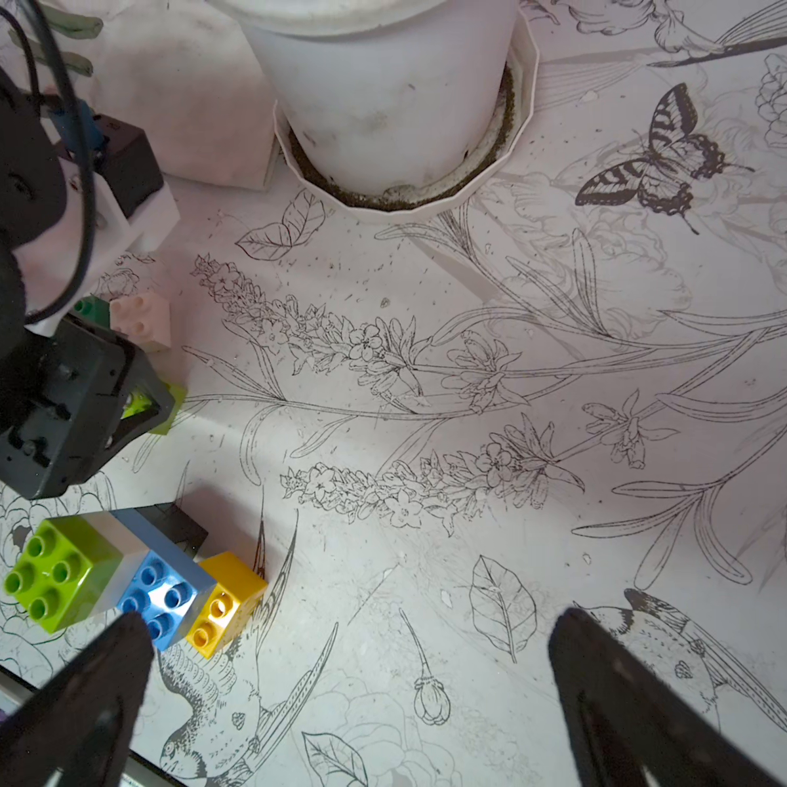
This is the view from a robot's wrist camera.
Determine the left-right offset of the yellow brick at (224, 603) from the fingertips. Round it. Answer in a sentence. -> The lateral move that lines the hand up with the yellow brick at (224, 603) is 6 cm left.
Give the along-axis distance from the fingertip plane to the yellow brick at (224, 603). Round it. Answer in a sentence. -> The gripper's remaining advance to be level with the yellow brick at (224, 603) is 9 cm.
